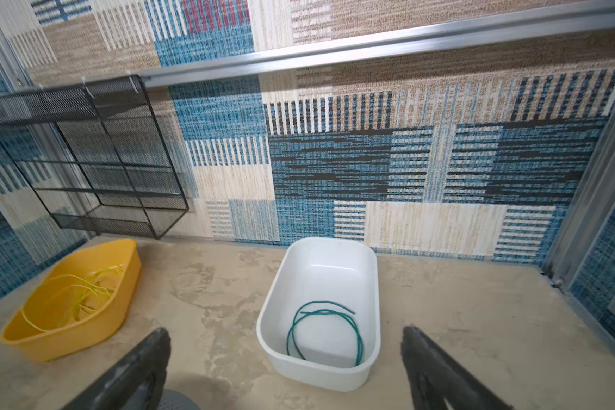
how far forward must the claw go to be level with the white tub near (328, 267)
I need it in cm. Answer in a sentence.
Counting only the direction the gripper points, the white tub near (328, 267) is ahead of the jaw tips by 33 centimeters.
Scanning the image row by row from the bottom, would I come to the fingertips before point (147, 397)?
No.
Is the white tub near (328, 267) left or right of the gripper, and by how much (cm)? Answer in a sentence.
The lateral move that lines the hand up with the white tub near (328, 267) is 9 centimeters right.
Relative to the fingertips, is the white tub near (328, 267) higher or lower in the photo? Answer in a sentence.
In the photo, the white tub near (328, 267) appears higher than the fingertips.
